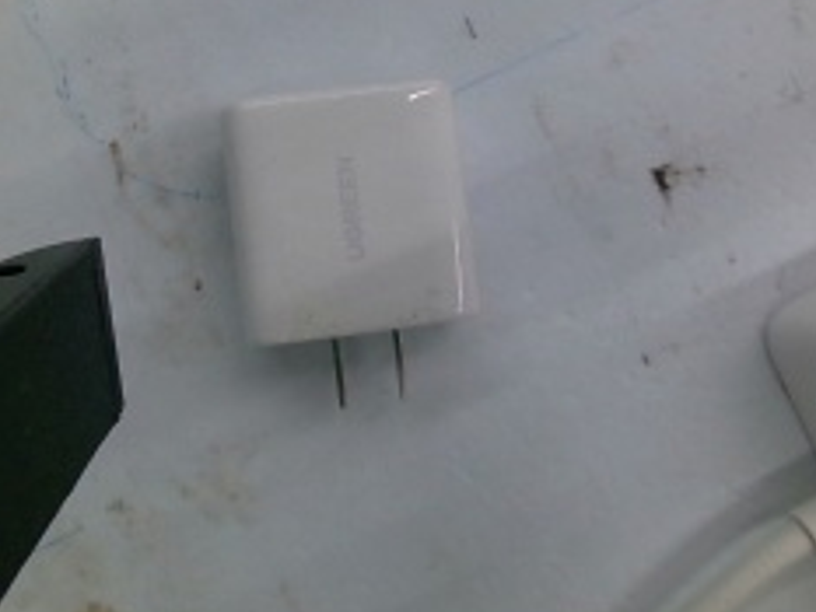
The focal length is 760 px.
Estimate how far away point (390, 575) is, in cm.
17.1
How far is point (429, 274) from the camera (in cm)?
14.7
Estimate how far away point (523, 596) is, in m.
0.17
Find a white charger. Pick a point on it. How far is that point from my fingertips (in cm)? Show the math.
Where the fingertips would meet: pixel (468, 309), depth ≈ 11.4 cm
White charger: pixel (344, 155), depth ≈ 14.9 cm
Ahead = object depth - fingertip depth = 14.9 - 11.4 = 3.5 cm
Right of the fingertips ≈ -2.1 cm
Down from the fingertips ≈ -2.8 cm
Distance = sqrt(ahead^2 + right^2 + down^2) = sqrt(3.5^2 + (-2.1)^2 + (-2.8)^2) = 4.9 cm
